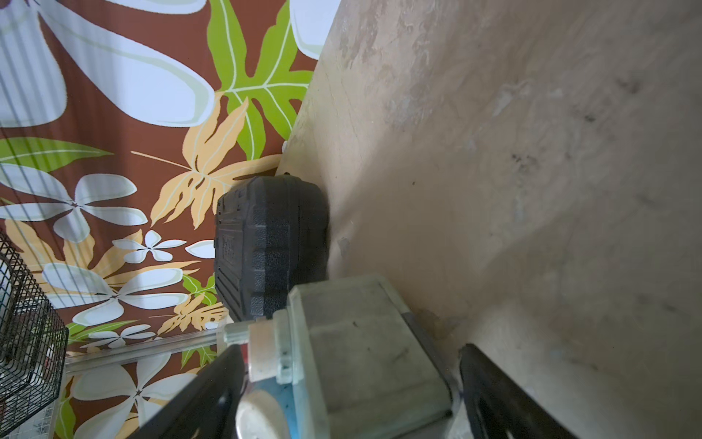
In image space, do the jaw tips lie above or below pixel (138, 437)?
above
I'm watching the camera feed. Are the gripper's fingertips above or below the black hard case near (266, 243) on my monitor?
below
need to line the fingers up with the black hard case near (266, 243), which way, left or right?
left
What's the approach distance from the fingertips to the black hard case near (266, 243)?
approx. 0.101 m
